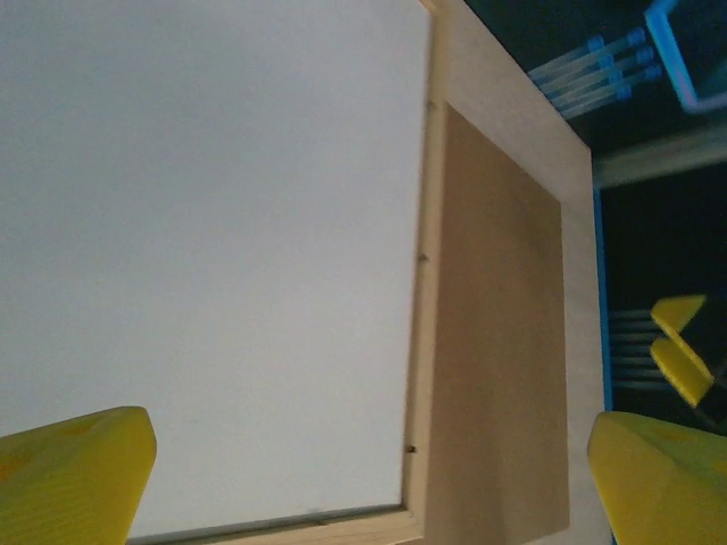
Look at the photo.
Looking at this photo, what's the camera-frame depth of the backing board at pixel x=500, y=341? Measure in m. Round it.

The depth is 0.44 metres.

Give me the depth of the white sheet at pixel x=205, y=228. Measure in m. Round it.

The white sheet at pixel x=205, y=228 sits about 0.24 metres away.

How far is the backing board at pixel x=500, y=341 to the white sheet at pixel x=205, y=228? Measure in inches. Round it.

12 inches

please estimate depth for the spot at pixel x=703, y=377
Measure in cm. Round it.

Around 39 centimetres.

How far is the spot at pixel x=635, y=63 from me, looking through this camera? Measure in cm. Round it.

Close to 56 centimetres.

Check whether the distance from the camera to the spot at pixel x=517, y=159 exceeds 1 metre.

No

